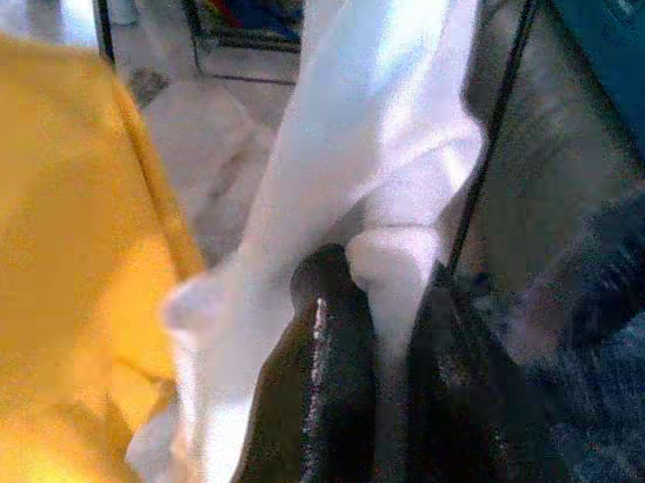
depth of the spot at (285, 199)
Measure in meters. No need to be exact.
0.08 meters
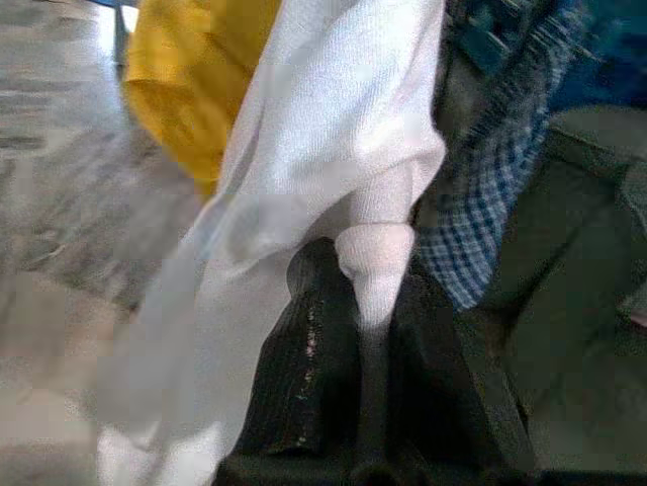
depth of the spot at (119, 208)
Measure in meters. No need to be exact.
1.01 meters
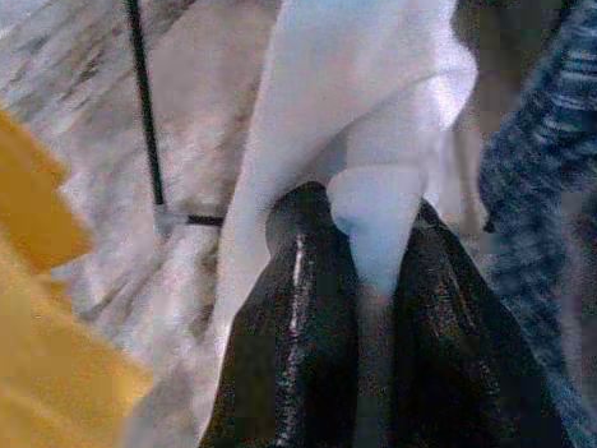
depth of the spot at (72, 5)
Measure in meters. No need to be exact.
1.04 meters
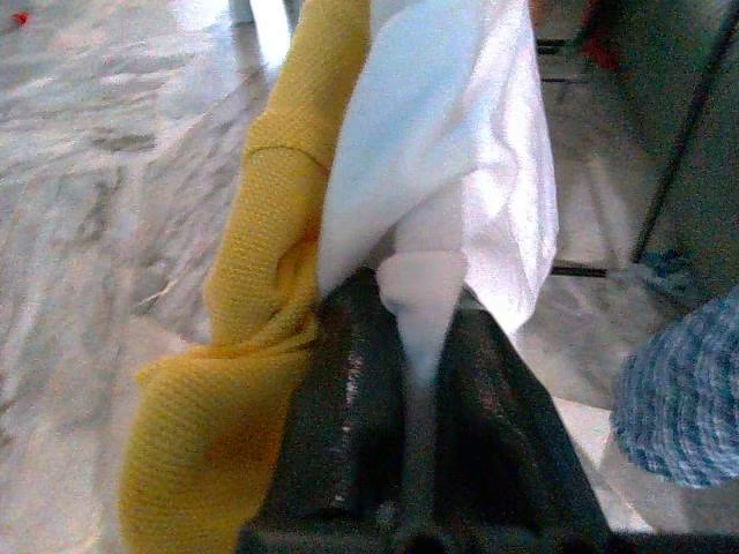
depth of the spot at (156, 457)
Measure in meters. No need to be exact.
0.06 meters
